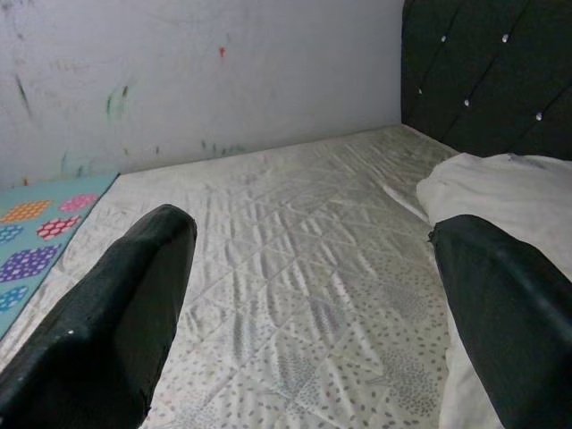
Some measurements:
**Which is farther out, the spot at 267,246 or the spot at 534,189?**
the spot at 267,246

**Which is farther out, the spot at 120,213 or the spot at 61,269?**
the spot at 120,213

**Which is farther out, the spot at 247,370 or the spot at 403,136?**
the spot at 403,136

**Checking: how far is the spot at 379,415 from my camera right now, in mm?**
479 mm

**Give the 3D distance separating the spot at 534,189 and the spot at 61,269. I need it in mm.**
1040 mm

**Find the distance between the spot at 267,246 and the spot at 379,415. I need it in mm.**
456 mm

**The spot at 120,213 and the spot at 247,370: distance, in mm?**
770 mm

